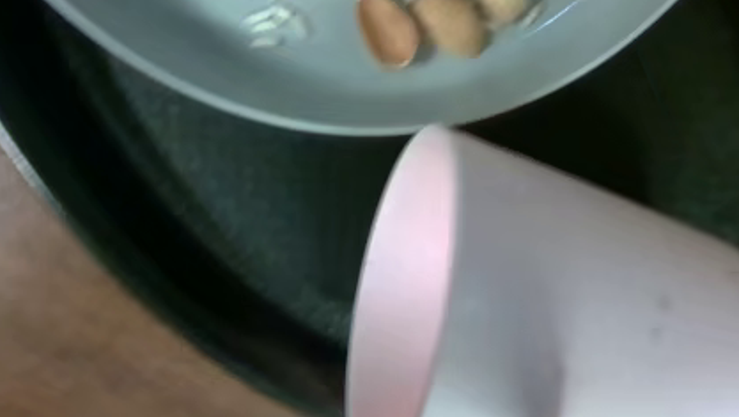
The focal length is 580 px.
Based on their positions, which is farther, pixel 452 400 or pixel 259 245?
pixel 259 245

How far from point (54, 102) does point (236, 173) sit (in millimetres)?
49

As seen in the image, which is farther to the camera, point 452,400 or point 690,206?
point 690,206

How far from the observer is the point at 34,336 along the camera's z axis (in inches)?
6.87

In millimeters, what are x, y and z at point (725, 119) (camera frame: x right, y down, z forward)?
(99, -25, 155)

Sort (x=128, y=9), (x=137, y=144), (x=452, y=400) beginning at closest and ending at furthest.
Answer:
(x=452, y=400) < (x=128, y=9) < (x=137, y=144)

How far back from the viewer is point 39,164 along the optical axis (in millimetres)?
156

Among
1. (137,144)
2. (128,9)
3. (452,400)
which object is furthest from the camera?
(137,144)

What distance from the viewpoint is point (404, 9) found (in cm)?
14.5

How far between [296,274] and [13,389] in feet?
0.317

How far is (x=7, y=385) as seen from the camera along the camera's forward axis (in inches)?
7.03

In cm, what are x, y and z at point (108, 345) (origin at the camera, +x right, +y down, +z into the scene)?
(-7.8, 4.1, 17.5)

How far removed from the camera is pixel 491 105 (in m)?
0.141

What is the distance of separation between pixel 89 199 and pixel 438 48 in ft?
0.328

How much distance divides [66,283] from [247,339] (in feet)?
0.180

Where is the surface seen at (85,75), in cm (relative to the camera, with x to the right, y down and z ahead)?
(-7.2, -3.4, 15.4)

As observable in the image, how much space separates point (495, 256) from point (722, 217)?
0.106 metres

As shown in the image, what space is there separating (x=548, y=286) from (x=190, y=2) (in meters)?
0.107

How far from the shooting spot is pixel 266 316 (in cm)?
16.9

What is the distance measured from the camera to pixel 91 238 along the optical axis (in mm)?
159

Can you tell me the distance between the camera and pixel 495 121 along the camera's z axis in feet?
0.513

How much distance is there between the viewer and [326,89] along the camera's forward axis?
14.9 cm

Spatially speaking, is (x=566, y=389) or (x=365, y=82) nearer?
(x=566, y=389)
